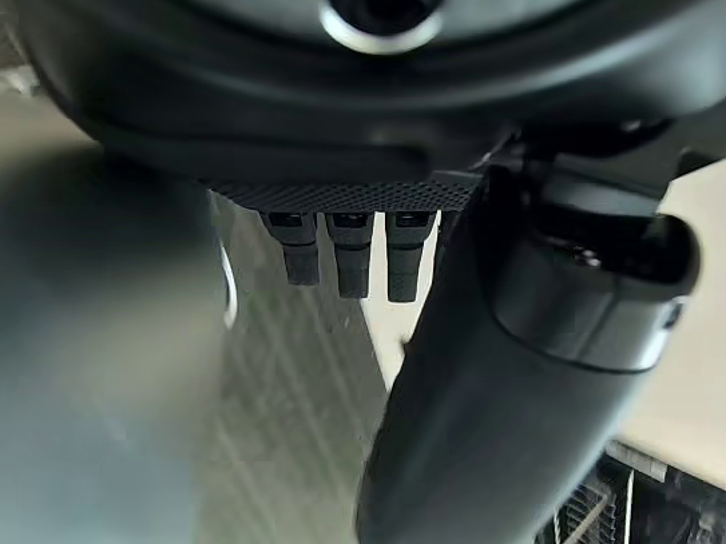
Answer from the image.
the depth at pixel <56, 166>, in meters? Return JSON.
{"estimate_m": 0.100}
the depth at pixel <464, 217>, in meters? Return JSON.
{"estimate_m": 0.064}
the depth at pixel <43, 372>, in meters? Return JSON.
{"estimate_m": 0.094}
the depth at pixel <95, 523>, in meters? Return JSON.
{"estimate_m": 0.101}
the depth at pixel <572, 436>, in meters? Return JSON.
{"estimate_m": 0.059}
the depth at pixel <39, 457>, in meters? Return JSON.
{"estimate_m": 0.093}
